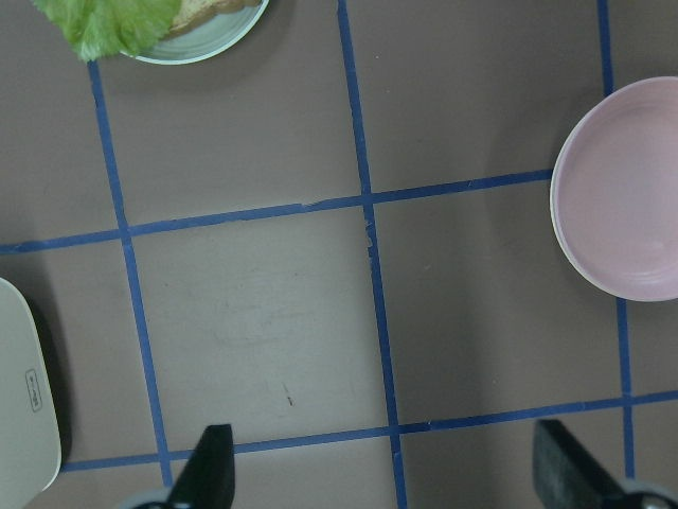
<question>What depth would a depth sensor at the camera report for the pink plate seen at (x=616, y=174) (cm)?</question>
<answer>About 47.0 cm.</answer>
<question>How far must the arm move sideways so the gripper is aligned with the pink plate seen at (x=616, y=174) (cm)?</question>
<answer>Looks like 25.1 cm right.</answer>
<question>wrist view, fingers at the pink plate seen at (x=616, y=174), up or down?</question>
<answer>Up from the camera's view.</answer>
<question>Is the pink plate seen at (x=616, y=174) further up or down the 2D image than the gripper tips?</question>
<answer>In the 2D image, the pink plate seen at (x=616, y=174) appears further up.</answer>
